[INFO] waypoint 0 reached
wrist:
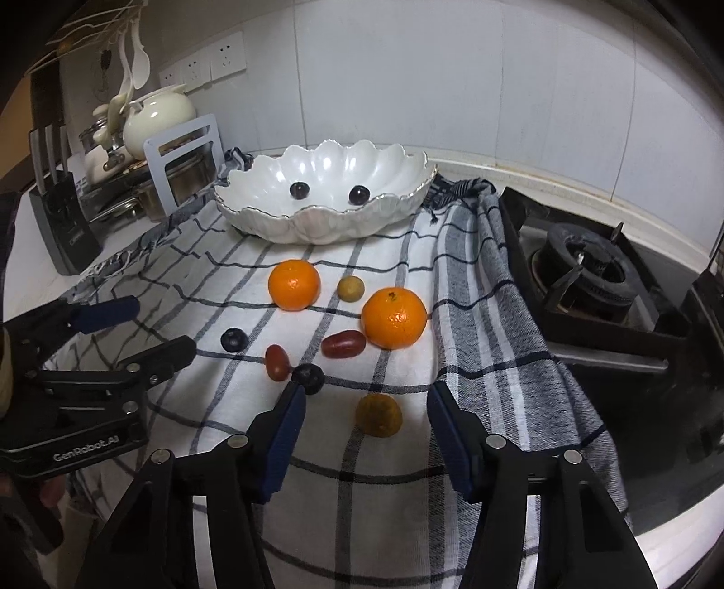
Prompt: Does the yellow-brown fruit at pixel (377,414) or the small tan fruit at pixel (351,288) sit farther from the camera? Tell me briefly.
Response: Farther: the small tan fruit

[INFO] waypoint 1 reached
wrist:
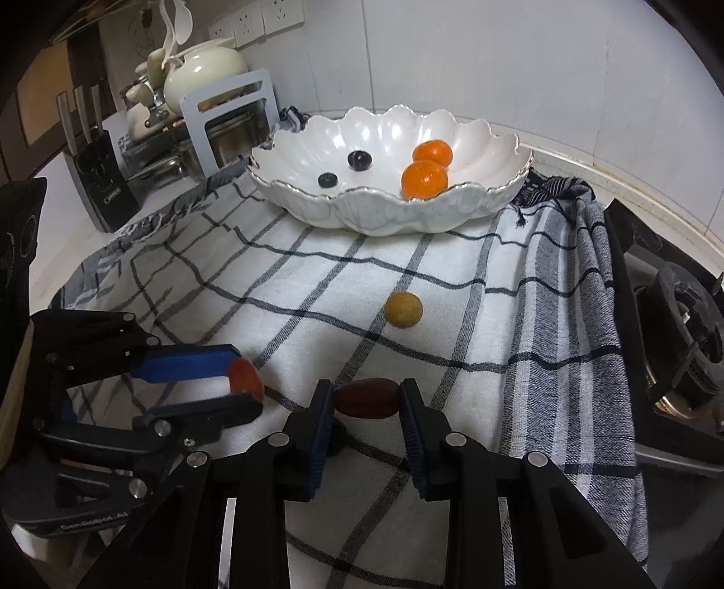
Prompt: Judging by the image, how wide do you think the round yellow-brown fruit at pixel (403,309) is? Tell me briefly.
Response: Something like 2.4 cm.

